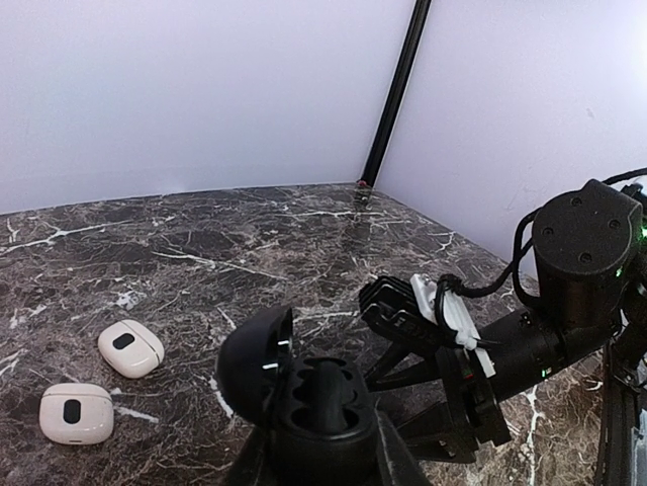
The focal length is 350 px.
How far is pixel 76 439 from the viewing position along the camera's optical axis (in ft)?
0.517

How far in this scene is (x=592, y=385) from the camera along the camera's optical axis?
353 mm

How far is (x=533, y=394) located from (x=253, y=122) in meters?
0.641

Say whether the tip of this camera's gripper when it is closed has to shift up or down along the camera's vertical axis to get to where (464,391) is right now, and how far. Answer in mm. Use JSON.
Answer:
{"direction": "down", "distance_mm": 36}

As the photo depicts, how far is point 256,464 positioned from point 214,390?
20.6 centimetres

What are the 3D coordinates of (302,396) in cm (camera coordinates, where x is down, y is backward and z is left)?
(3.3, -7.2, 0.3)

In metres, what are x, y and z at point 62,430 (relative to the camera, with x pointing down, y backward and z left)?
(0.115, -0.153, 0.157)

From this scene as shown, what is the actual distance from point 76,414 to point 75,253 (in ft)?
0.771

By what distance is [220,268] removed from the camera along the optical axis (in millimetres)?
401

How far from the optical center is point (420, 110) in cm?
86.5

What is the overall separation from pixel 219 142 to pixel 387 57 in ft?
1.701

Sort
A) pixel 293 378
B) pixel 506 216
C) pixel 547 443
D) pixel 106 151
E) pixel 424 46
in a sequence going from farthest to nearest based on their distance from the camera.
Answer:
pixel 424 46 → pixel 506 216 → pixel 106 151 → pixel 547 443 → pixel 293 378

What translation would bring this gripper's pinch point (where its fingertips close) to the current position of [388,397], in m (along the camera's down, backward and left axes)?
(0.083, -0.196, -0.064)

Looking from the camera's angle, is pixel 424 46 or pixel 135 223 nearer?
pixel 135 223

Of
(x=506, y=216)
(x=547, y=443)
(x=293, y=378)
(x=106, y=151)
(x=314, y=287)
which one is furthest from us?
(x=506, y=216)

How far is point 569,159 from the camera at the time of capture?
24.35 inches

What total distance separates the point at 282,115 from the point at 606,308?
65.9 centimetres

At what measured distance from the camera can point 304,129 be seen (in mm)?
744

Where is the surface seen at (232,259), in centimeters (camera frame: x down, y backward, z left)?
(1.8, -42.4, 10.4)

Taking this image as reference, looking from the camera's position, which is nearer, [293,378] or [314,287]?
[293,378]

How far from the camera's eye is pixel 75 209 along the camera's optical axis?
0.422m

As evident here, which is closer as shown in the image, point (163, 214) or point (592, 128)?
point (163, 214)

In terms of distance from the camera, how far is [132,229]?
42.0 centimetres

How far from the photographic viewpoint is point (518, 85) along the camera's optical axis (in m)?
0.668

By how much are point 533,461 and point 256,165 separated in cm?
67.8

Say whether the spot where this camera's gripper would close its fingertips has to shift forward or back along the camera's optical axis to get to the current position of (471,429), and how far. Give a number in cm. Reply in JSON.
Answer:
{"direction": "forward", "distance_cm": 8.4}

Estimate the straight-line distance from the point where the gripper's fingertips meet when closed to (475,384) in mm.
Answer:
137
